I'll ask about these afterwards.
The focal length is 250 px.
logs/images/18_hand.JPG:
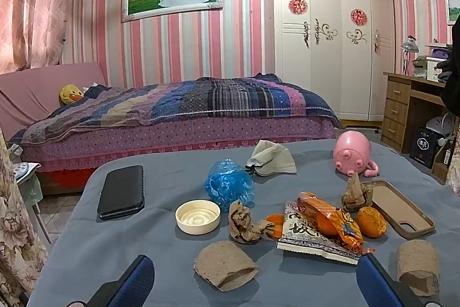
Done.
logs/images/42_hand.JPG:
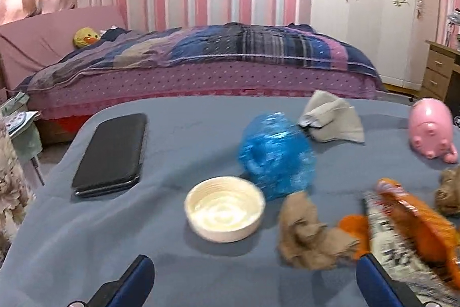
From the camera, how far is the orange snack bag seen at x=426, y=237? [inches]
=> 5.8 inches.
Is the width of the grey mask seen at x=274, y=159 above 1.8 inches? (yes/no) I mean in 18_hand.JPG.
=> Yes.
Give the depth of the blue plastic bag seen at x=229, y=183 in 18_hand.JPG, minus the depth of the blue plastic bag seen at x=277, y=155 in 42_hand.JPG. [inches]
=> 5.8 inches.
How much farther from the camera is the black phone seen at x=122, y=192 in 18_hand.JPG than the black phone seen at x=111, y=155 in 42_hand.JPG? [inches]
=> 5.2 inches.
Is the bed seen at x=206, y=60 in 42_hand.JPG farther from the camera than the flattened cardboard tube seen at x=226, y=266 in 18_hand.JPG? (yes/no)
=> Yes.
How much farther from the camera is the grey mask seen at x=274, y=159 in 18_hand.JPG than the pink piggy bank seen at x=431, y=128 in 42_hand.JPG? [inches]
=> 7.9 inches.
